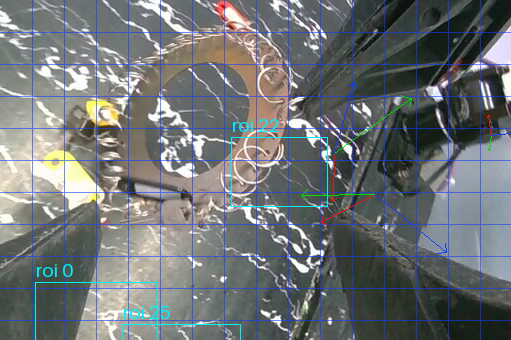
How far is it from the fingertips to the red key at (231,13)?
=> 391 mm.
